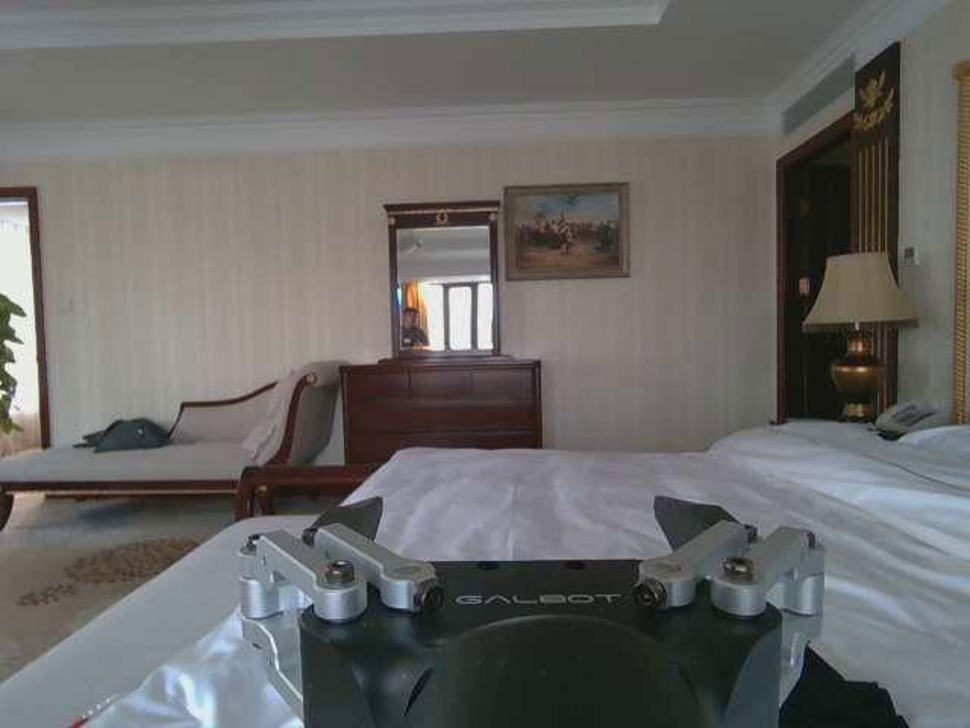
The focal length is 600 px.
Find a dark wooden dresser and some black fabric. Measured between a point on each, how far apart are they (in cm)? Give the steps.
Dark wooden dresser: pixel (482, 401), depth ≈ 343.2 cm
Black fabric: pixel (140, 433), depth ≈ 364.9 cm
Gap across the image ≈ 211.5 cm
Depth gap = 364.9 − 343.2 = 21.7 cm
Total distance = √(gap across the image² + depth gap²) = √(211.5² + 21.7²) = 212.6 cm
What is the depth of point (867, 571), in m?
0.898
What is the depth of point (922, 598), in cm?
81.0
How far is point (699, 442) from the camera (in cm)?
386.8
